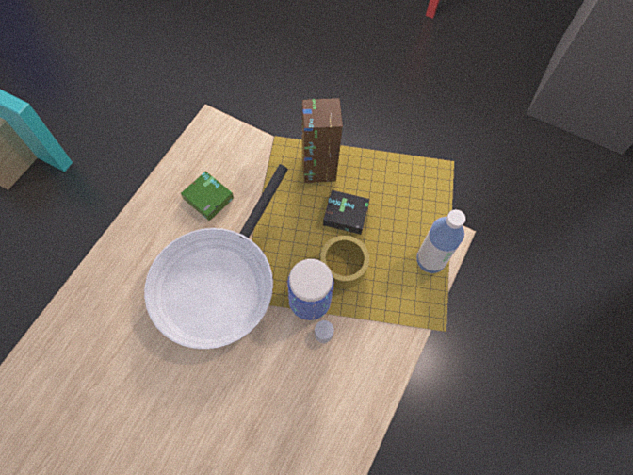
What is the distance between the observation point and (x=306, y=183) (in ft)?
3.73

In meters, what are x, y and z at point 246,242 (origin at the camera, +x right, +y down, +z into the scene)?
(-0.139, 0.010, 1.034)

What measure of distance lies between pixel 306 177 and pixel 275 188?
0.290 ft

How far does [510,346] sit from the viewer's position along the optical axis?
1.86m

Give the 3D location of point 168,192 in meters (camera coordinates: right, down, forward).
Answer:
(-0.318, -0.096, 1.120)

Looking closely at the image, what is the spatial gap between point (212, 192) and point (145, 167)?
1150 millimetres

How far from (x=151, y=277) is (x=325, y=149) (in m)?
0.42

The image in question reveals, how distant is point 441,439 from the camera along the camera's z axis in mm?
1724

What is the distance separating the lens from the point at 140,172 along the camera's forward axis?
2.11 metres

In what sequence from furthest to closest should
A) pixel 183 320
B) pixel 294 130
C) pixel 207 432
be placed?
1. pixel 294 130
2. pixel 183 320
3. pixel 207 432

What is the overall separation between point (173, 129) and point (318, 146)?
136.3 centimetres

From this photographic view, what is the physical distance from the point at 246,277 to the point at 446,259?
0.39 meters

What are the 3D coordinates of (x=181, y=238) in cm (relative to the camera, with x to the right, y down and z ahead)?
(-26.6, 0.3, 102.8)

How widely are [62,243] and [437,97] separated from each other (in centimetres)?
166.2

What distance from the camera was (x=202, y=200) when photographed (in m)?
1.08

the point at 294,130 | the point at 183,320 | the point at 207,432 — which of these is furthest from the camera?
the point at 294,130

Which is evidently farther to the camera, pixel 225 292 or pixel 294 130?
pixel 294 130

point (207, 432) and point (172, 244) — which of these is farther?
point (172, 244)

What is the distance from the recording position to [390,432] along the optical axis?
68.13 inches

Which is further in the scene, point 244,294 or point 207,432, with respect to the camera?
point 244,294

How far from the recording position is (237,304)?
3.334ft

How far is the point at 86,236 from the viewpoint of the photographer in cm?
199.2

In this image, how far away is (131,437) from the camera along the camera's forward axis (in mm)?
919
